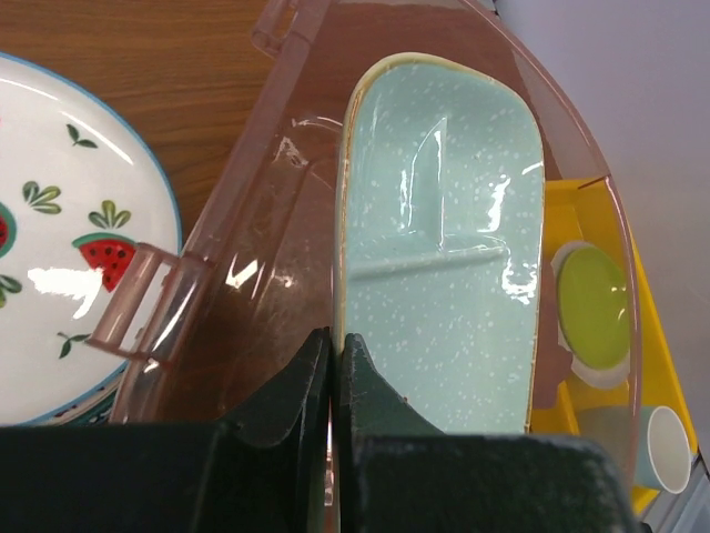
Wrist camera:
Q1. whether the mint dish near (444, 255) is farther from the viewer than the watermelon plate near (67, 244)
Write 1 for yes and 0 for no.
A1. 0

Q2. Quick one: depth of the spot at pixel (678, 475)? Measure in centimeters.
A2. 43.1 centimeters, roughly.

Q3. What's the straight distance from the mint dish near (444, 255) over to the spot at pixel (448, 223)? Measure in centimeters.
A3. roughly 1.6 centimeters

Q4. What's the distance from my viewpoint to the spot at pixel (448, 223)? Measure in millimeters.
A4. The depth is 194 millimeters.

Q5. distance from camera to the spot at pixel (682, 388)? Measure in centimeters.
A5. 64.7 centimeters from the camera.

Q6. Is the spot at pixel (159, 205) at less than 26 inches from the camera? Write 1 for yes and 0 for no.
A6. 1

